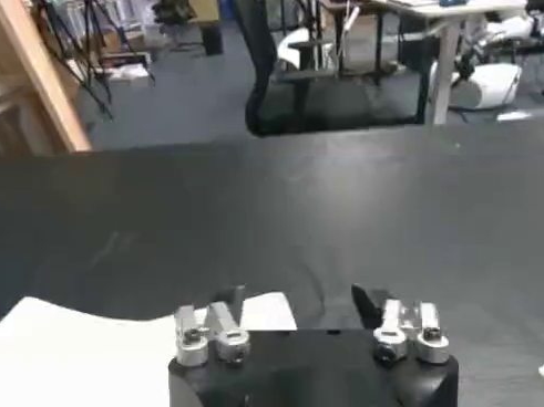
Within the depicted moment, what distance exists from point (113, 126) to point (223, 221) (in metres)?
3.02

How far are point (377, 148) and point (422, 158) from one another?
0.06 meters

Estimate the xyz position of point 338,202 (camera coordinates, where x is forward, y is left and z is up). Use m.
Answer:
(0.349, -0.065, 0.000)

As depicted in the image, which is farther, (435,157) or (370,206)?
(435,157)

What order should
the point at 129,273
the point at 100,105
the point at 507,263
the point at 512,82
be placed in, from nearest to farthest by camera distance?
the point at 507,263
the point at 129,273
the point at 512,82
the point at 100,105

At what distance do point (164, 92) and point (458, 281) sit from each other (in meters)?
3.85

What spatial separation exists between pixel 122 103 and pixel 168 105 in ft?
1.76

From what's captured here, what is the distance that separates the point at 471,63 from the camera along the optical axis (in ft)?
5.12

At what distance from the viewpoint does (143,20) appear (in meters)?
5.71

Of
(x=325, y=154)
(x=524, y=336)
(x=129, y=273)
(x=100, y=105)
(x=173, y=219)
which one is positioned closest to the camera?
(x=524, y=336)

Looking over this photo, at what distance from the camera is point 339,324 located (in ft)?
0.77

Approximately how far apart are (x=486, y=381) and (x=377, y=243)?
125mm

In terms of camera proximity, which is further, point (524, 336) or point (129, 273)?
point (129, 273)

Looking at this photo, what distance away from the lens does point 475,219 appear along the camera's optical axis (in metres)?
0.30

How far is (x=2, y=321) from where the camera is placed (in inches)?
10.54

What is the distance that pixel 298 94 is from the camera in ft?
4.46

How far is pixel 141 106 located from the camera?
3398 millimetres

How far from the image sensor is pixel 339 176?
1.277 feet

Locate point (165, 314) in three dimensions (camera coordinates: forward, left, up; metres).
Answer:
(0.259, 0.076, -0.080)

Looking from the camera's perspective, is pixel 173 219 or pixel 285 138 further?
pixel 285 138

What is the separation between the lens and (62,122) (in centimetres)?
101.2

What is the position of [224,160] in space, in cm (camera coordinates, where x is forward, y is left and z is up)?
(45.4, 5.9, 5.3)

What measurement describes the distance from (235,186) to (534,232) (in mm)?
280
